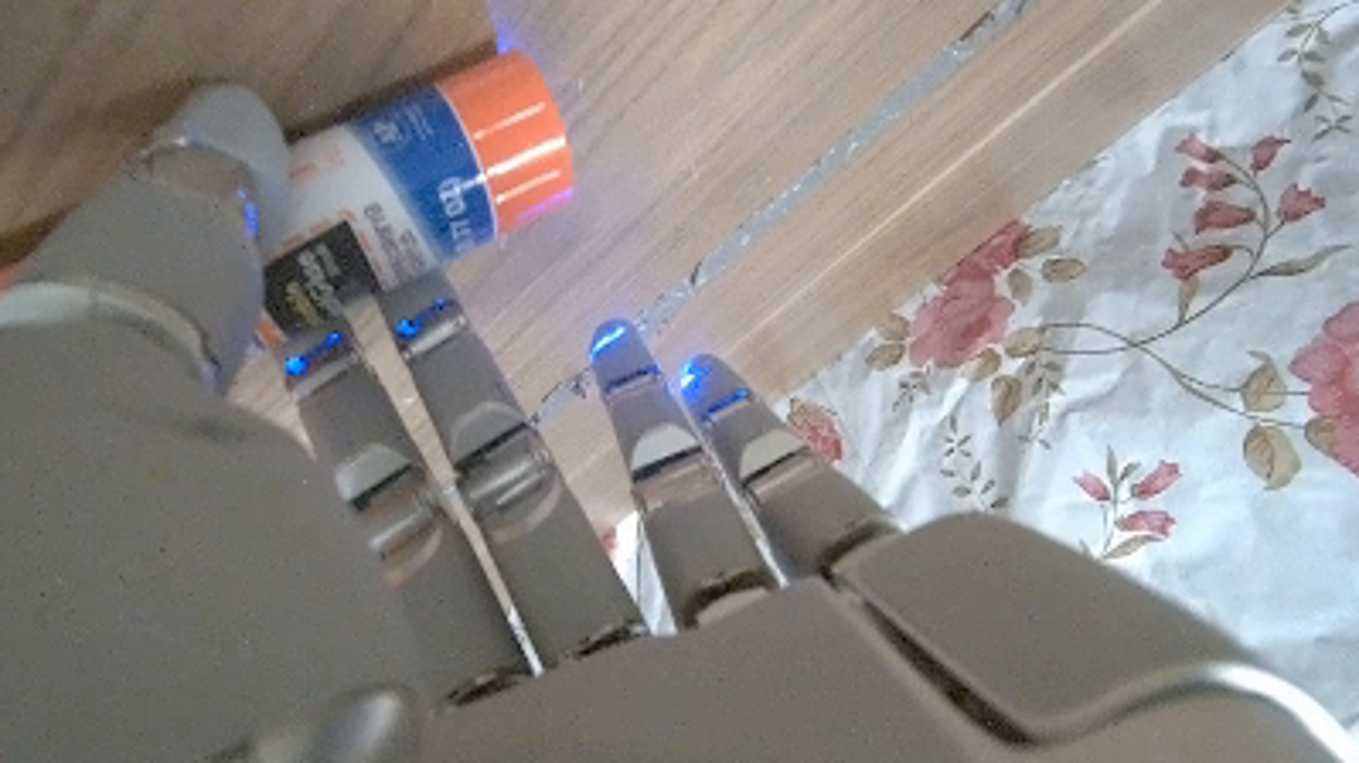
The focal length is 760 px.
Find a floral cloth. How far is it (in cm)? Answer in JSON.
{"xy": [1306, 366], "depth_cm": 37.9}
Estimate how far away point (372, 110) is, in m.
0.129
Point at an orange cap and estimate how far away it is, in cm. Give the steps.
Pixel: (495, 90)
Edge pixels: (478, 154), (560, 120)
Size in pixels = √((560 − 478)² + (154 − 120)²) = 89 px
Physical size ≈ 1.6 cm
Depth = focal length × physical size ÷ size in pixels = 760 × 1.6 ÷ 89 = 13.7 cm
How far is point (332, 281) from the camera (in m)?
0.130
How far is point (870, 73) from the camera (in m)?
0.226
